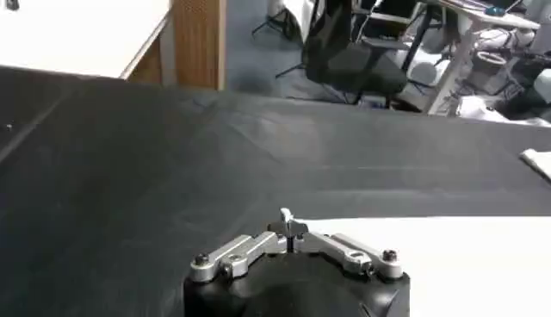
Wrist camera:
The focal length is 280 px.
Q: depth from camera for the spot at [217, 118]
A: 34.1 centimetres
Q: Say how far the spot at [377, 184] is from the shirt @ [456, 259].
A: 9.4 centimetres
Q: Determine the additional camera distance of the shirt @ [456, 259] over the spot at [136, 281].
A: 5.1 centimetres
Q: For the spot at [99, 30] and the spot at [259, 18], which is farther from the camera?
A: the spot at [259, 18]
